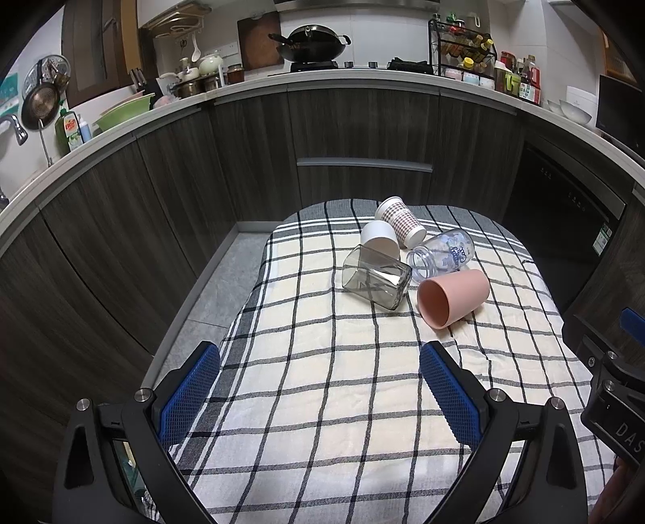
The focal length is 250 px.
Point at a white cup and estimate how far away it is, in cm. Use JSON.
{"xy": [379, 240], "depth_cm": 39.8}
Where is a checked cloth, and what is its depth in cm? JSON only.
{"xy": [322, 395], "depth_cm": 28.2}
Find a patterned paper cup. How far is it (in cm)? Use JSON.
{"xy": [399, 222], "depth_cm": 44.9}
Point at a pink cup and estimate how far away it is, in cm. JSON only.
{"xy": [453, 298], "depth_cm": 29.4}
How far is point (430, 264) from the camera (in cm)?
36.5
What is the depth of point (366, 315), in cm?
36.6
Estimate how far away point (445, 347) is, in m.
0.311
